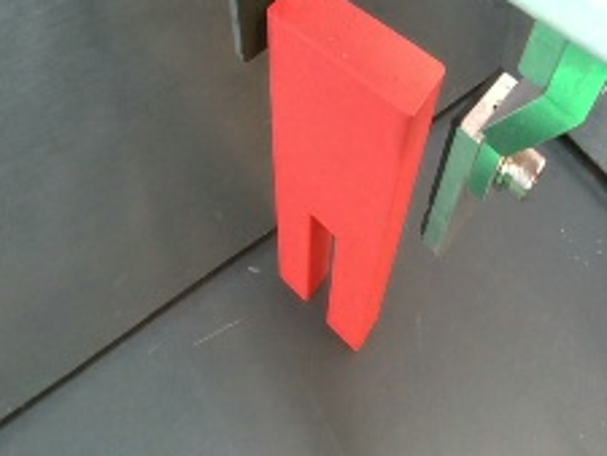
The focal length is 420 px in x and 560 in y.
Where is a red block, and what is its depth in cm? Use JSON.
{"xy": [354, 101], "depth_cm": 15.1}
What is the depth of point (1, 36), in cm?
20.8
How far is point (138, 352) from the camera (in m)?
0.25
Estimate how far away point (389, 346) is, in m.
0.26
